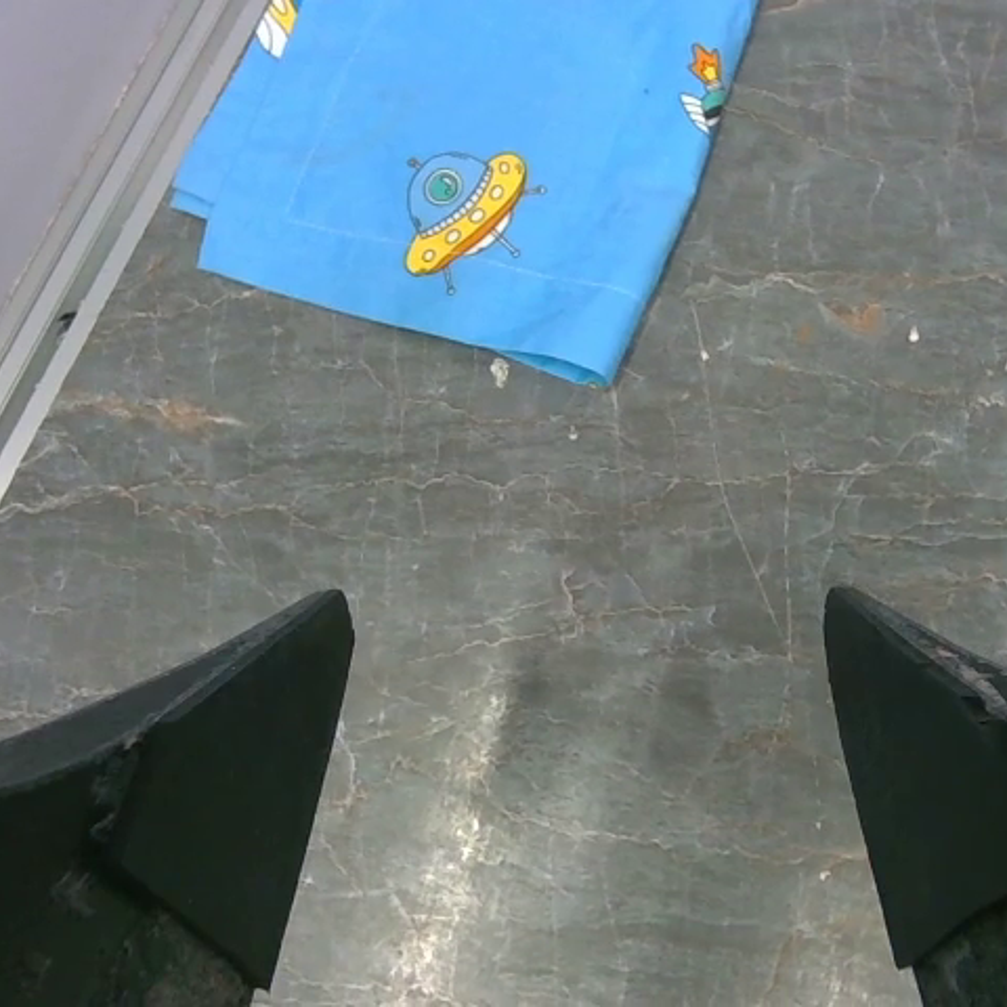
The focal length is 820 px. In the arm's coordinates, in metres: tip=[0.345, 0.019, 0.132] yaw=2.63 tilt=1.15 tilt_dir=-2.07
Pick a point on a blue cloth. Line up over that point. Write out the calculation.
Blue cloth: pixel (479, 147)
Spot straight below the gripper: (598, 660)
Gap right in the picture ≈ -0.042 m
Gap up in the picture ≈ 0.181 m
Picture right, in the arm's axes = (cos(yaw), sin(yaw)) = (cos(2.63), sin(2.63)) = (-0.872, 0.490)
Picture up, in the arm's axes = (-sin(yaw), cos(yaw)) = (-0.490, -0.872)
Move = gap right · picture right + gap up · picture up = -0.042 · (-0.872, 0.490) + 0.181 · (-0.490, -0.872) = (-0.052, -0.178) m
Target = tip + move = (0.345, 0.019) + (-0.052, -0.178) = (0.293, -0.159) m
Distance to move = √((-0.052)² + (-0.178)²) = 0.185 m
Lined up before moving (within 0.02 m)? 0.185 ≥ 0.02, so no
